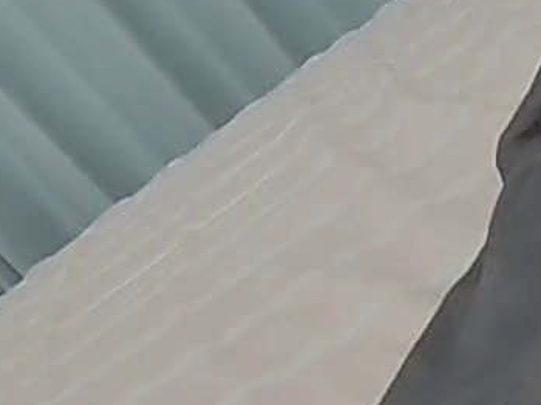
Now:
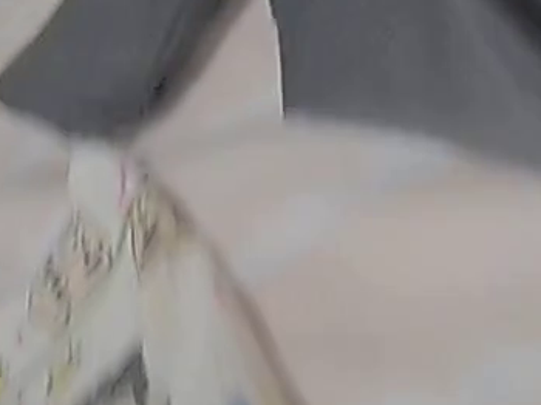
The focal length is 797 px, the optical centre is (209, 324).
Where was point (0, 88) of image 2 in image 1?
out of view
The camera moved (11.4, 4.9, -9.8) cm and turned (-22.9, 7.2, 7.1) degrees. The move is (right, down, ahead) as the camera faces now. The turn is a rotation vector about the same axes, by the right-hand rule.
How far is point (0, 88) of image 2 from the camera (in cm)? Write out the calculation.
In image 1: out of view, so can't triangulate
Depth by eye ≈ 39.6 cm
